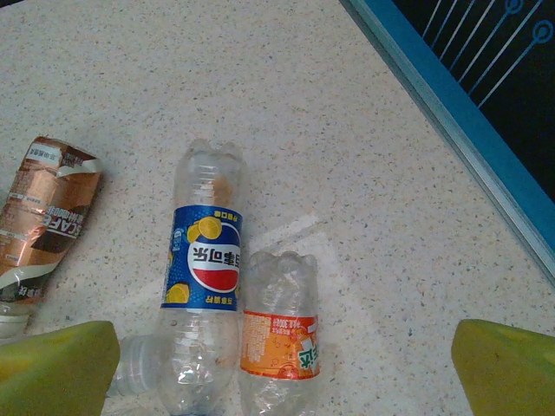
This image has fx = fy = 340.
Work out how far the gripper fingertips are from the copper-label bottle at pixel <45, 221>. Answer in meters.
0.264 meters
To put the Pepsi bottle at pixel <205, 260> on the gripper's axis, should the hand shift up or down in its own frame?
Down
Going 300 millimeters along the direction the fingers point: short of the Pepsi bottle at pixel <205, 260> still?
No
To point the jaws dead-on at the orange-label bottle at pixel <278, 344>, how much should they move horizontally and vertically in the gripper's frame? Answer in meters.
0.002 meters to the left, 0.110 meters down
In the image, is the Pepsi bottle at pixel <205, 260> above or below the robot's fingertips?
Above
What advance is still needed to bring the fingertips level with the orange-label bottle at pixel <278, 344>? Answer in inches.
3.9 inches
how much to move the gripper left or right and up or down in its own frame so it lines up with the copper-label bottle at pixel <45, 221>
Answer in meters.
0.192 meters to the left, 0.056 meters down
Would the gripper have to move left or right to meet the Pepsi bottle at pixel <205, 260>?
Left
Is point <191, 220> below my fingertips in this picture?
No
